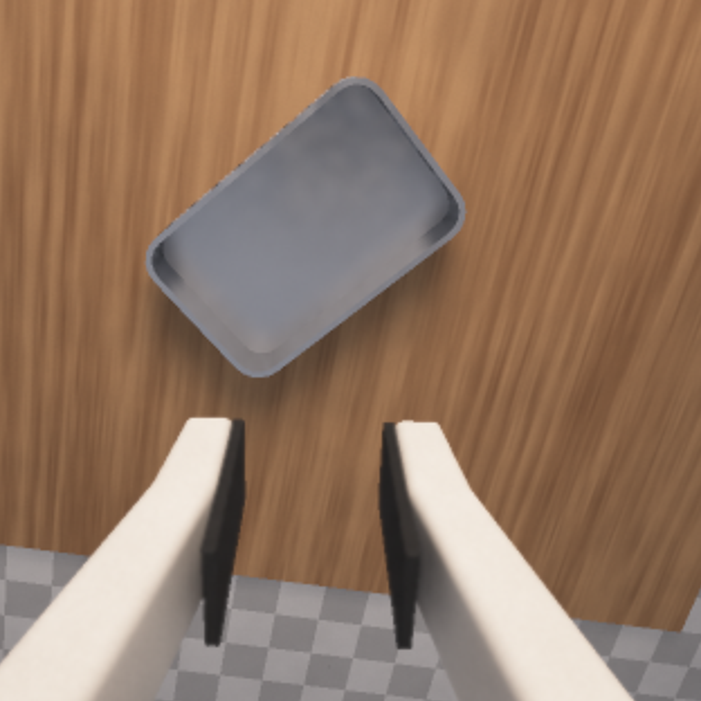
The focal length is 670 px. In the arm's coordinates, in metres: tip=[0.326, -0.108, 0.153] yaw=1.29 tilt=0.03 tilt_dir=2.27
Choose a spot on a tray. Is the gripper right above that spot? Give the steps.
Tray: at (306, 230)
Spot straight below the gripper: (312, 253)
Offset right in the image: about -0.003 m
Offset up in the image: about 0.011 m
Image right, in the arm's axes = (cos(yaw), sin(yaw)) = (cos(1.29), sin(1.29)) = (0.277, 0.961)
Image up, in the arm's axes = (-sin(yaw), cos(yaw)) = (-0.961, 0.277)
Move = offset right * image right + offset up * image up = -0.003 * (0.277, 0.961) + 0.011 * (-0.961, 0.277) = (-0.011, 0.000) m
Target = tip + move = (0.326, -0.108) + (-0.011, 0.000) = (0.315, -0.108) m
Length of the move = sqrt((-0.011)^2 + 0.000^2) = 0.011 m
Lined up (within 0.02 m)? 0.011 < 0.02, so yes
